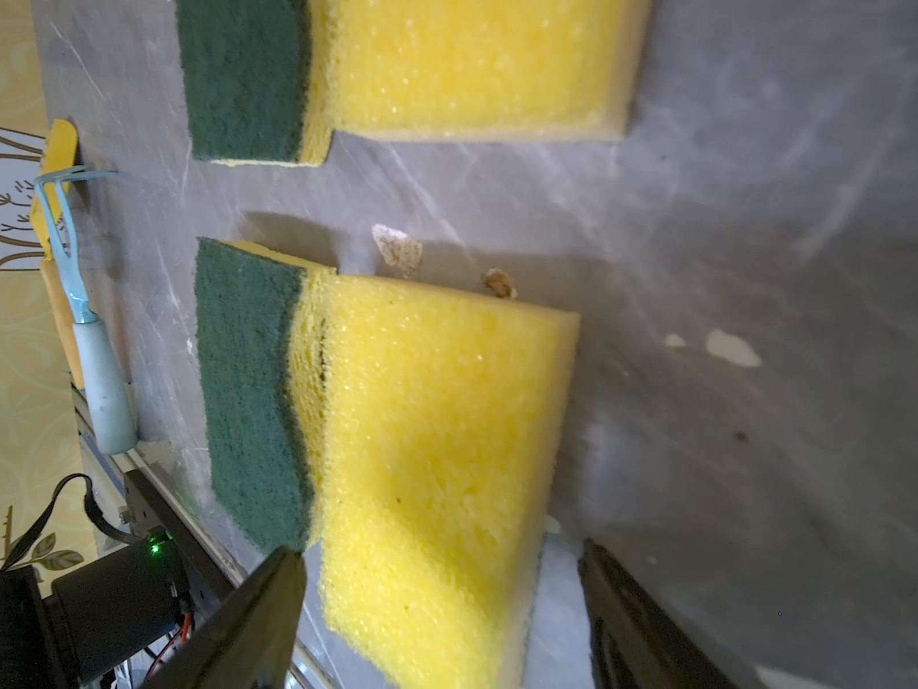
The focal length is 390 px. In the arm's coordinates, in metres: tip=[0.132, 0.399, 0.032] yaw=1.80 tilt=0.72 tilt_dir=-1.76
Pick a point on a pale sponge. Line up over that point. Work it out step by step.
Pale sponge: at (448, 367)
Where the gripper would land: (446, 556)
Gap right in the picture ≈ 0.000 m
Gap up in the picture ≈ 0.046 m
Picture right, in the arm's axes = (cos(yaw), sin(yaw)) = (cos(1.80), sin(1.80)) = (-0.227, 0.974)
Picture up, in the arm's axes = (-sin(yaw), cos(yaw)) = (-0.974, -0.227)
Move = gap right × picture right + gap up × picture up = 0.000 × (-0.227, 0.974) + 0.046 × (-0.974, -0.227) = (-0.045, -0.010) m
New position = tip + move = (0.132, 0.399) + (-0.045, -0.010) = (0.087, 0.389) m
Length of the move = √((-0.045)² + (-0.010)²) = 0.046 m
Lined up before moving (within 0.02 m)? 0.046 ≥ 0.02, so no
